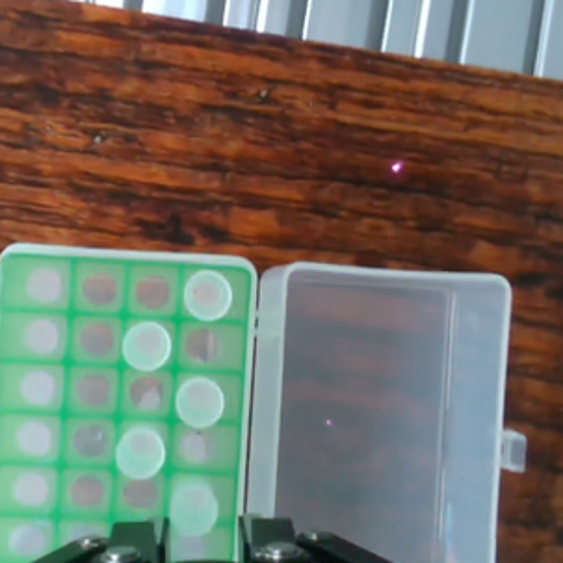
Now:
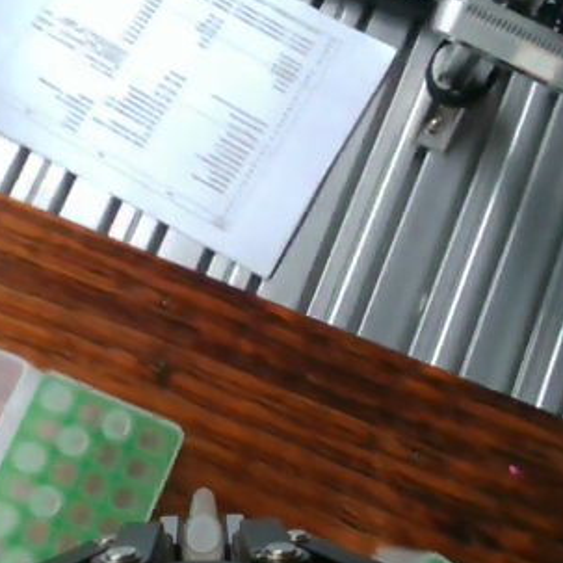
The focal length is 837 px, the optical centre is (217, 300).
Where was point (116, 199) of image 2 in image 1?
out of view
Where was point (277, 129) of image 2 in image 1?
out of view
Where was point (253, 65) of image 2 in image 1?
out of view
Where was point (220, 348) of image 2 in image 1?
out of view
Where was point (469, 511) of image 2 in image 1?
[185, 202]
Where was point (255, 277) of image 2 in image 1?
out of view
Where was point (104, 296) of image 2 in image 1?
out of view
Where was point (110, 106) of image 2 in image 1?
out of view
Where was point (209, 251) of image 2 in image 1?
out of view
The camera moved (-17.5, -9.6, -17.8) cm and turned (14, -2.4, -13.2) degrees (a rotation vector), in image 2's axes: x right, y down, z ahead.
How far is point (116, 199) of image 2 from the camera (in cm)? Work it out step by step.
Same point in image 1: out of view, so can't triangulate
Depth: about 63.2 cm
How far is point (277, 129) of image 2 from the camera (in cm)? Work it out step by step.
Same point in image 1: out of view, so can't triangulate
Depth: about 64.7 cm
